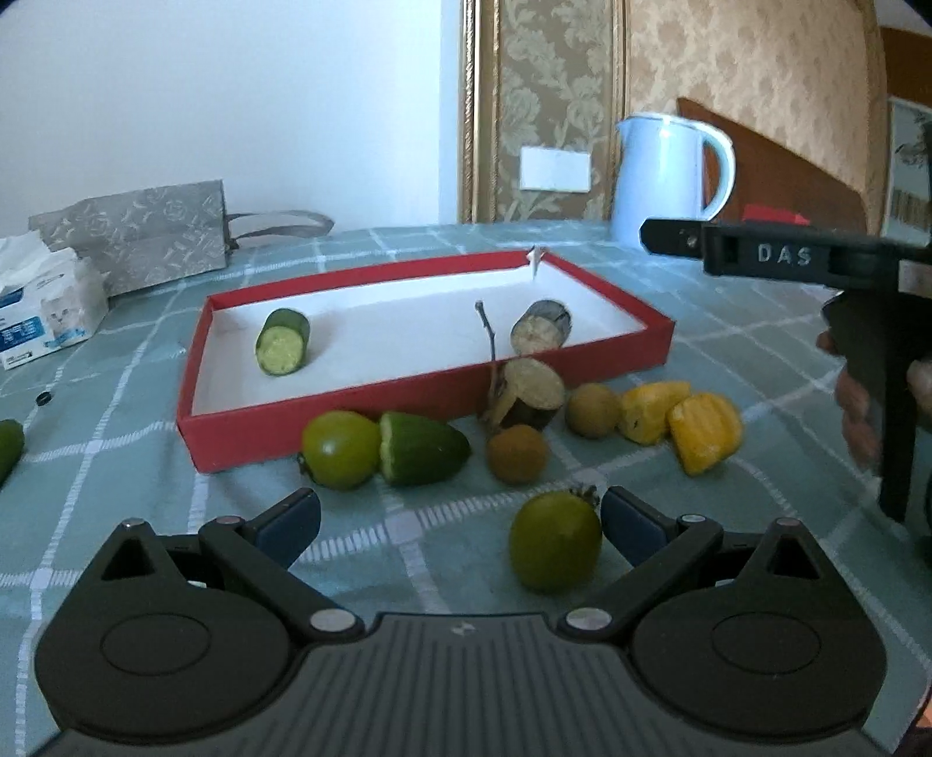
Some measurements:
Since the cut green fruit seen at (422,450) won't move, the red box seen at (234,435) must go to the right in the image to meet it.
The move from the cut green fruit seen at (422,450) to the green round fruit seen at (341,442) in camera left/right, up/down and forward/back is 0.033 m to the left, 0.004 m up and 0.007 m back.
